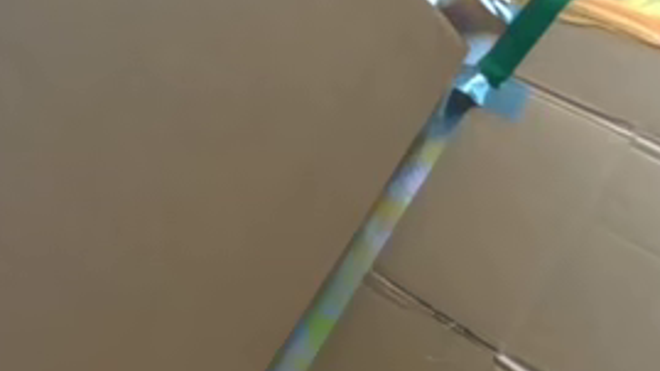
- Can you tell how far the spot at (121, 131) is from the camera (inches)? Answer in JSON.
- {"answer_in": 27.4}
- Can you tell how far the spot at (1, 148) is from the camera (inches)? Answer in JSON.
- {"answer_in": 24.8}
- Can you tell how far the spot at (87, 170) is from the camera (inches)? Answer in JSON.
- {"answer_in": 27.2}
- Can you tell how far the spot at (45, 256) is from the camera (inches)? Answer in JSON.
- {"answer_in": 27.4}
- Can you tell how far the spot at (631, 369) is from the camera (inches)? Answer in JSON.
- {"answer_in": 32.7}
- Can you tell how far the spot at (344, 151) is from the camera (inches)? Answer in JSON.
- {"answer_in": 36.2}
